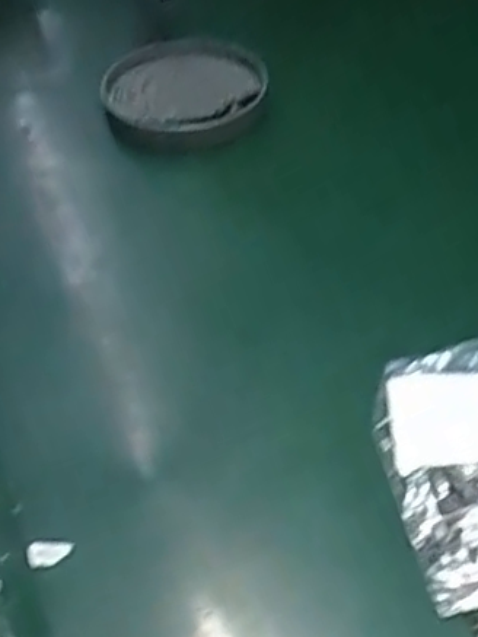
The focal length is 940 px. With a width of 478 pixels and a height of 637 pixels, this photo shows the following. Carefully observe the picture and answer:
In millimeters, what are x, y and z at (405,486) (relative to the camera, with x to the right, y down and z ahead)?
(78, 78, 434)

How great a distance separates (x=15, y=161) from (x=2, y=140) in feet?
0.084

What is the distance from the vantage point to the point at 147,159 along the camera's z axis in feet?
2.159

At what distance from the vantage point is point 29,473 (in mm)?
463

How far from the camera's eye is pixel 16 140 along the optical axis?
687 millimetres

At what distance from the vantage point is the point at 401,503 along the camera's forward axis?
429 millimetres

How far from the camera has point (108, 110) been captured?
2.187ft

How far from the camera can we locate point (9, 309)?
22.38 inches

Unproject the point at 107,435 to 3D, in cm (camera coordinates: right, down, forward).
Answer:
(-6.8, 6.0, 48.0)

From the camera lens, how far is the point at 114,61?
2.248 feet

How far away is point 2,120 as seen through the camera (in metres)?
0.705

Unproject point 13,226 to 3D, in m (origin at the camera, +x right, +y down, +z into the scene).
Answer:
(-0.147, -0.059, 0.618)

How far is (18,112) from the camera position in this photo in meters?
0.704
